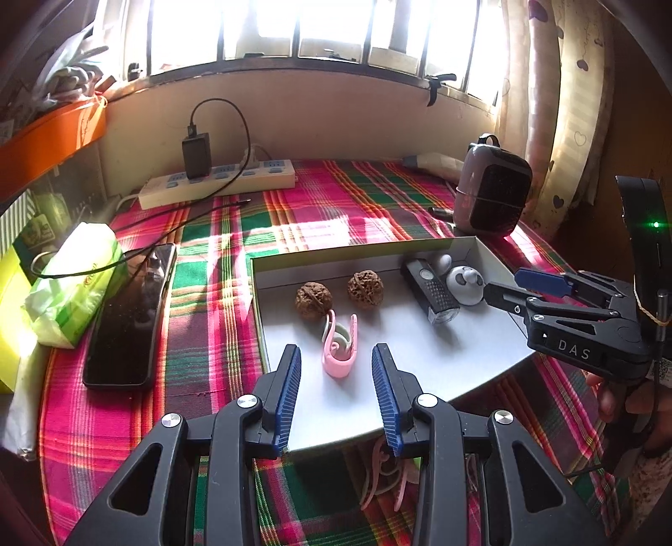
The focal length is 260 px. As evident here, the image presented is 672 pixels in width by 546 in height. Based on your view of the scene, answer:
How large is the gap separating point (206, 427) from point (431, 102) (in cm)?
63.4

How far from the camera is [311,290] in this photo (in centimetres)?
19.2

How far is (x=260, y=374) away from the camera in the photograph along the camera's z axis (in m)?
0.163

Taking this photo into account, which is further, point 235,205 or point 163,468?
point 235,205

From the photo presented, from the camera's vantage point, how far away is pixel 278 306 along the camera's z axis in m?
0.206

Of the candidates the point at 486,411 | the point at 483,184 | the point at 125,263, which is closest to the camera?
the point at 486,411

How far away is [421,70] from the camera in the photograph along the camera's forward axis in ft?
1.309

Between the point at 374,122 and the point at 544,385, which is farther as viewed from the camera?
the point at 374,122

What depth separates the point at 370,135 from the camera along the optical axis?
1.574 ft

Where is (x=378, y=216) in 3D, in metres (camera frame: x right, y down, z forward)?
(0.056, -0.092, 0.334)

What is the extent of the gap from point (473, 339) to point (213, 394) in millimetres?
210

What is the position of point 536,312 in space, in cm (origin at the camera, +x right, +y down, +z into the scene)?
(12.5, 1.7, 12.5)

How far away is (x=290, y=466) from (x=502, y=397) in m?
0.166

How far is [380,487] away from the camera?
0.113 metres

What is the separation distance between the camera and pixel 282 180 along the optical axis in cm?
36.0

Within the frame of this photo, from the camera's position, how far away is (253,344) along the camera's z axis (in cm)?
18.1

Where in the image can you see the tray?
(420, 370)

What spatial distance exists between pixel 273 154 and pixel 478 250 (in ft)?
1.323
